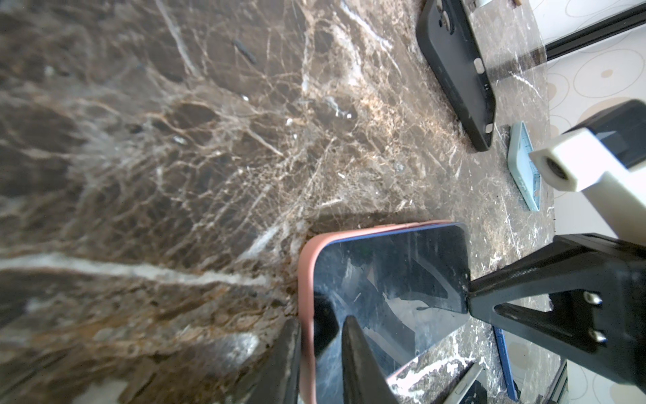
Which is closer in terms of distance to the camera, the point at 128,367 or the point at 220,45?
the point at 128,367

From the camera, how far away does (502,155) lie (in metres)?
0.30

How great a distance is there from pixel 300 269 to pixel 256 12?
0.10 meters

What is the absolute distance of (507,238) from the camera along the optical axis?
0.970ft

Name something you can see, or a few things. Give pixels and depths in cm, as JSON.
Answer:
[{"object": "pink phone case", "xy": [305, 279], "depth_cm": 9.3}]

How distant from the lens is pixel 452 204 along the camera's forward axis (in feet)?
0.66

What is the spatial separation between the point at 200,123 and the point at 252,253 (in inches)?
1.92

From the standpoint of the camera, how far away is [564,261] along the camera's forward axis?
145mm

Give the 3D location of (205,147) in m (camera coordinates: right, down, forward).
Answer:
(-0.041, -0.018, 0.081)

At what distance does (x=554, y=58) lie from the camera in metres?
0.61

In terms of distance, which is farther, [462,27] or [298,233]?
[462,27]

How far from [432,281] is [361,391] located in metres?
0.10

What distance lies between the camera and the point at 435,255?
0.484 ft

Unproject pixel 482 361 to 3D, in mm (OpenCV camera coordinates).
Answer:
(163, 149, 226)

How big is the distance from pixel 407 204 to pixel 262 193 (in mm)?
106

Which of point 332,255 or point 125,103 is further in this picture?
point 332,255

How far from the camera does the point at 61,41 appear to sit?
61 mm

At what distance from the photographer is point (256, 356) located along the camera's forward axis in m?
0.09
